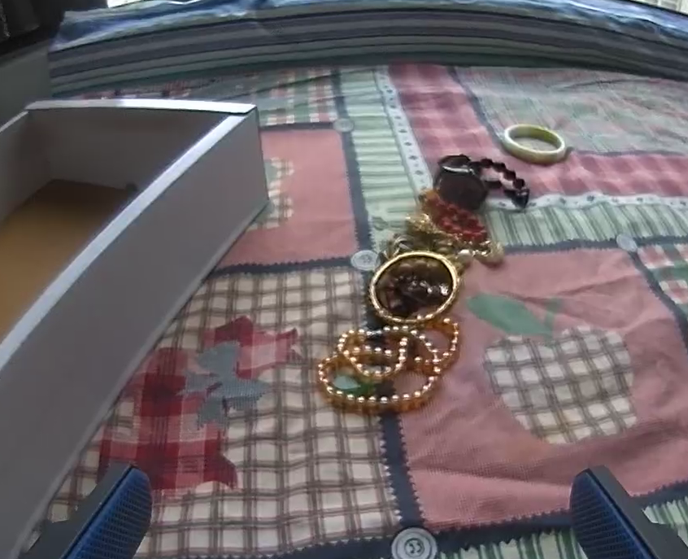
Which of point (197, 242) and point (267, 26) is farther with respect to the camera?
point (267, 26)

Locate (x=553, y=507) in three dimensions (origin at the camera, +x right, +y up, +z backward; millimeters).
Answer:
(117, -125, -243)

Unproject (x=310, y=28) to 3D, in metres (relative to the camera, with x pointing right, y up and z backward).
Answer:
(-0.052, 0.378, -0.688)

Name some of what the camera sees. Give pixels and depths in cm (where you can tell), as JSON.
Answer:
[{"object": "patchwork blanket", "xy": [566, 454], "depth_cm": 27.0}, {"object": "dark beaded bracelet", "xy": [476, 178]}, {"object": "pale bangle", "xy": [533, 141]}]

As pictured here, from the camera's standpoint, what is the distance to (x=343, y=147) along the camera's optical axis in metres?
0.546

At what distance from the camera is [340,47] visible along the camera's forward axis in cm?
70.5

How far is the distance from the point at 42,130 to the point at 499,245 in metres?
0.510

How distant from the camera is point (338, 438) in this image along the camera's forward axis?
0.946 ft

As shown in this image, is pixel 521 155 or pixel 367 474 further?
pixel 521 155

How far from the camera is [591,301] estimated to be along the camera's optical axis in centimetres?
36.6

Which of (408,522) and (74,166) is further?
(74,166)

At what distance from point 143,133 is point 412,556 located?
0.426m

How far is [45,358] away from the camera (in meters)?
0.244

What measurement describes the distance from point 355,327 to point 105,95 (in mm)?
586

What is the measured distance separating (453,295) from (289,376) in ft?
0.418

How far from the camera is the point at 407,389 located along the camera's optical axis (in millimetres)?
318

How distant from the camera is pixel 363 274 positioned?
0.397 m

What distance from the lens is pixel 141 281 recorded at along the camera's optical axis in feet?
1.055
